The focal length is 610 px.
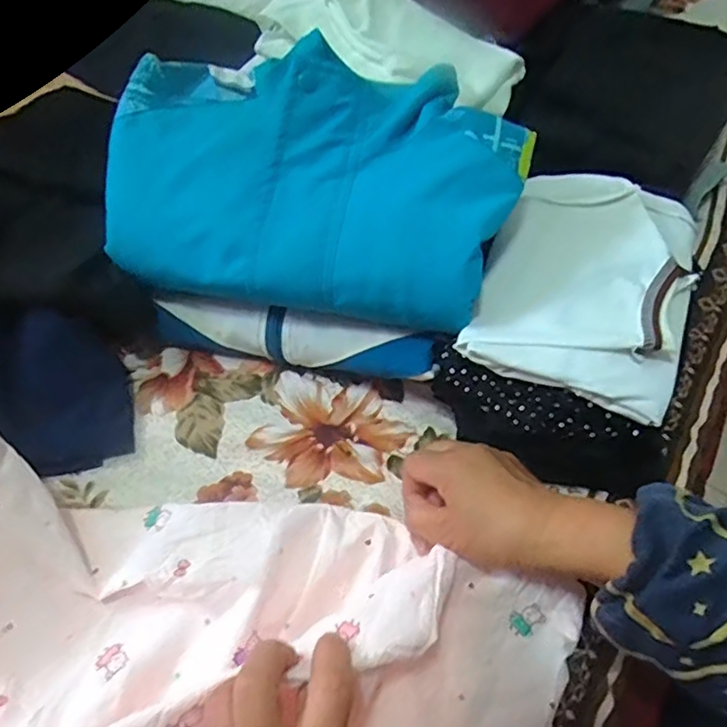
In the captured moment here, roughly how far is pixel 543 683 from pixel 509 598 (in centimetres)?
5.0

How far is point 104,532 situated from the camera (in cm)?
41.1

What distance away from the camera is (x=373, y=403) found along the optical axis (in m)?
0.488

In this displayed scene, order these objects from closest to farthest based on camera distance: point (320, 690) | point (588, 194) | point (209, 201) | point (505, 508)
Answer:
point (320, 690) < point (505, 508) < point (209, 201) < point (588, 194)

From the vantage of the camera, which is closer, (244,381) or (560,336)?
(560,336)

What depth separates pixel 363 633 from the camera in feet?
1.054

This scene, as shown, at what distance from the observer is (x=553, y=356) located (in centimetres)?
39.7

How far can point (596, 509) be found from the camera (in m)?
0.357

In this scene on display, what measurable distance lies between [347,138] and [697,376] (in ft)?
1.174

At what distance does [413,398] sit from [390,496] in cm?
8.9

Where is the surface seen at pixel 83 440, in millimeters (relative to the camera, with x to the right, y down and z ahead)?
(-212, 58, 458)

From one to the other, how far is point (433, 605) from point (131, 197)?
0.361m

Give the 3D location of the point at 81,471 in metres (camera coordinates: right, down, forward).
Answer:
(-0.210, 0.080, 0.451)

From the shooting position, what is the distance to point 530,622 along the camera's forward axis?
38.3 centimetres

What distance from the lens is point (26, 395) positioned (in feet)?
1.514

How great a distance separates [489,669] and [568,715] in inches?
2.27

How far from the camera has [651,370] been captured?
39.4cm

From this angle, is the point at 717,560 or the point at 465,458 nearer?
the point at 717,560

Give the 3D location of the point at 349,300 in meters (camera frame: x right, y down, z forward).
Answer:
(-0.010, -0.045, 0.439)

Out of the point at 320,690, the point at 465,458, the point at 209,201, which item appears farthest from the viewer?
the point at 209,201

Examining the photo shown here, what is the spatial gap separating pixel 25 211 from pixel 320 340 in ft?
0.984

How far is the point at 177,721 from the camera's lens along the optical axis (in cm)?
29.6

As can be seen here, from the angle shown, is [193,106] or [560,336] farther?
[193,106]
